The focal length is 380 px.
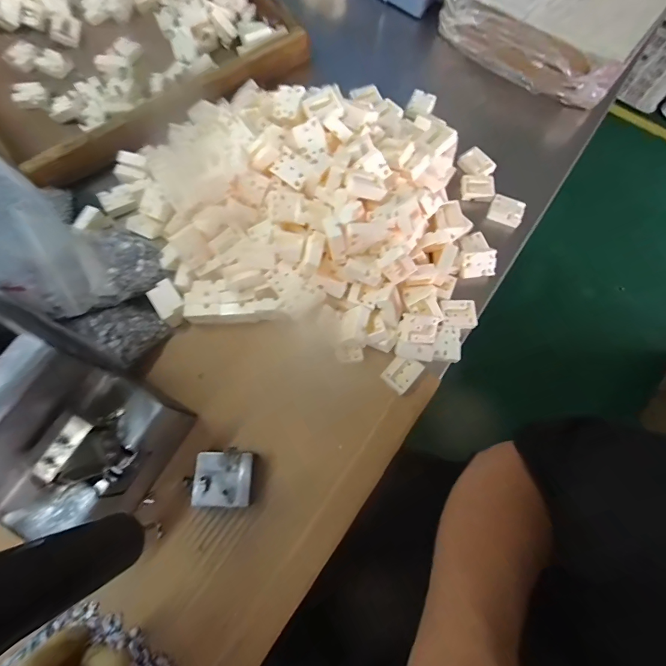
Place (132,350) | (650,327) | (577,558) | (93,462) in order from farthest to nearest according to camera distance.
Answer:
(650,327)
(132,350)
(577,558)
(93,462)

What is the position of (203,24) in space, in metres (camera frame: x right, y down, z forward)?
(-0.168, -0.400, 0.487)

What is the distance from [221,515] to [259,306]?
199mm

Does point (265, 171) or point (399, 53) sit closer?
point (265, 171)

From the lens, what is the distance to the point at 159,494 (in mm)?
350

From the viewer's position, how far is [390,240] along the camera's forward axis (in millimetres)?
364

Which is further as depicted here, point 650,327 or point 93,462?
point 650,327

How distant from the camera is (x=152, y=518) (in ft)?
1.129

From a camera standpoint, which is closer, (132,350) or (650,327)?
(132,350)

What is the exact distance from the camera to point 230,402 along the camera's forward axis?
0.384 metres

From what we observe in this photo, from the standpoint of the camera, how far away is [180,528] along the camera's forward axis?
1.123 ft

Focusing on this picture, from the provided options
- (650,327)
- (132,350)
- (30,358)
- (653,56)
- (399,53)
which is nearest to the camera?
(30,358)

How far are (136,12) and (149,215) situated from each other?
34.9 cm

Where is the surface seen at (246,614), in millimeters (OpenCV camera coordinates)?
(-73, 239, 320)

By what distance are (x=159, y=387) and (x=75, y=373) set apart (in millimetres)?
107

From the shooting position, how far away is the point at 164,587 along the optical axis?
32.6 cm

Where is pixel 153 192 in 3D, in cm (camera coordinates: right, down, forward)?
(-19.2, -15.0, 40.1)

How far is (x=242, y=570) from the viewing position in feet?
1.086

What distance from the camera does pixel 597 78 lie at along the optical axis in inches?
18.14

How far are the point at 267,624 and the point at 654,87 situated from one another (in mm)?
2040

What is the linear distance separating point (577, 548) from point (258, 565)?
26.9cm

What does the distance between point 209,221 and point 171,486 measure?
261mm

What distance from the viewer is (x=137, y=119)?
444 mm
